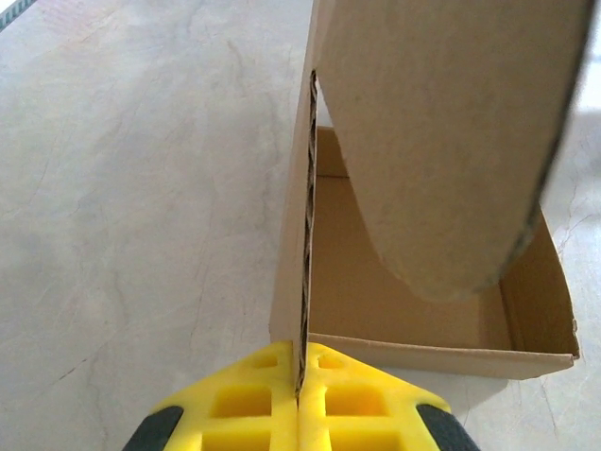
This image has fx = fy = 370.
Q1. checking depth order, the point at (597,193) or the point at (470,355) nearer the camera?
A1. The point at (470,355)

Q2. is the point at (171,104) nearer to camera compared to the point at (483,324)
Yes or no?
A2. No

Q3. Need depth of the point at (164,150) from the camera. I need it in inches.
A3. 12.5 inches

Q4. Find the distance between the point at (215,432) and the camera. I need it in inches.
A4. 2.3 inches

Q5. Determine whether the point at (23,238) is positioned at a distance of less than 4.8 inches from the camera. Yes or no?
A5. No

